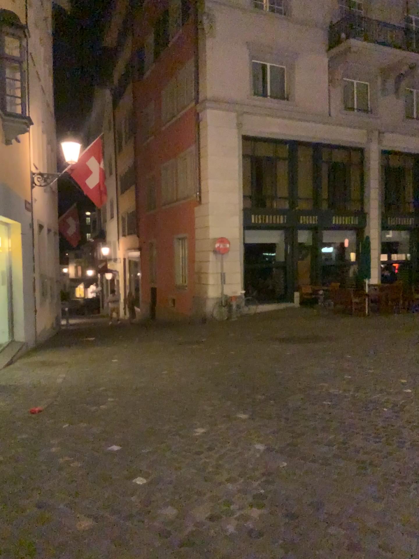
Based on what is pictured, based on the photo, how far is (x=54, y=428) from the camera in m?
4.34

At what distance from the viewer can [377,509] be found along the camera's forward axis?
283cm

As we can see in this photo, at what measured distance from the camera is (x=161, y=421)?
14.7 feet

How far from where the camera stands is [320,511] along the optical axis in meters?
2.83

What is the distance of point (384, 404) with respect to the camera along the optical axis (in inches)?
189

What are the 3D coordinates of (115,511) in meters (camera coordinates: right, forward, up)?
(-0.57, 2.88, -1.47)

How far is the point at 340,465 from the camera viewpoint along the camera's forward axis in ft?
11.2

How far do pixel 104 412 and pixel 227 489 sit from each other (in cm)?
203

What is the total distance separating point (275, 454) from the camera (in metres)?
3.65

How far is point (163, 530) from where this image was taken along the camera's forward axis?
266cm

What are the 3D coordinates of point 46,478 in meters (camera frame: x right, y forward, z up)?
(-1.17, 3.34, -1.47)

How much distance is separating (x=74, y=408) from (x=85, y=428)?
25.9 inches

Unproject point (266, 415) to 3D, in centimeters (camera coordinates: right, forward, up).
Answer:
(57, 459, -139)

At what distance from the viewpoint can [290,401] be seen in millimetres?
4973
